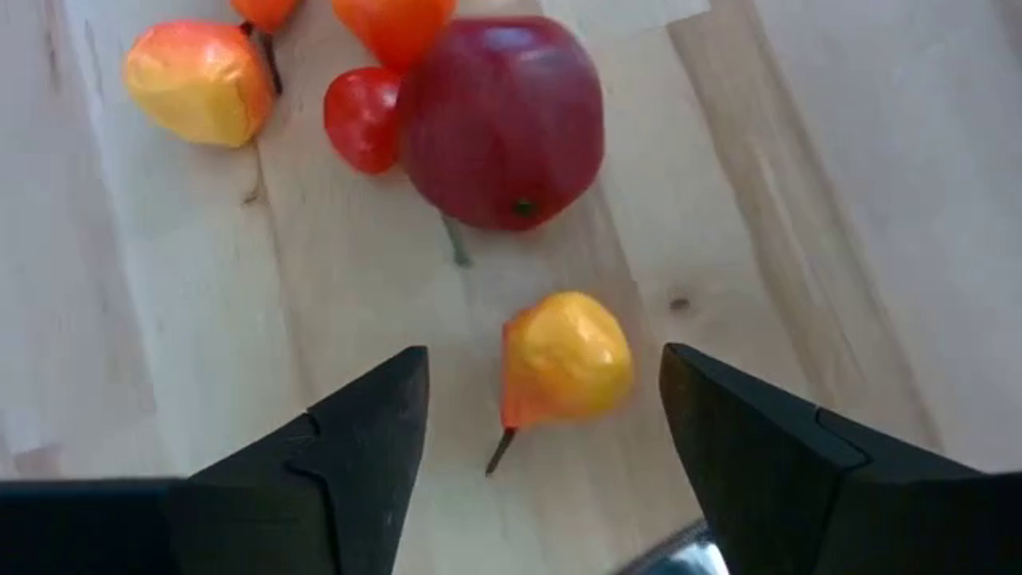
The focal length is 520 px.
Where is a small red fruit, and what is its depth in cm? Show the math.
Pixel: (360, 103)
Endpoints: (359, 168), (363, 69)
Apparent size = sqrt((363 - 359)^2 + (168 - 69)^2) = 99 px
Real size: about 2.3 cm
Distance from the camera = focal length * real size / apparent size = 520 * 2.3 / 99 = 12.1 cm
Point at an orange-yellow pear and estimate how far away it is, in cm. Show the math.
Pixel: (569, 374)
Endpoints: (511, 319), (564, 421)
Apparent size = sqrt((564 - 511)^2 + (421 - 319)^2) = 115 px
Real size: about 2.5 cm
Distance from the camera = focal length * real size / apparent size = 520 * 2.5 / 115 = 11.3 cm
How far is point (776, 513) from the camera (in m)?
0.069
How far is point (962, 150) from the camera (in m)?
0.132
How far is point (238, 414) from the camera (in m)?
0.139
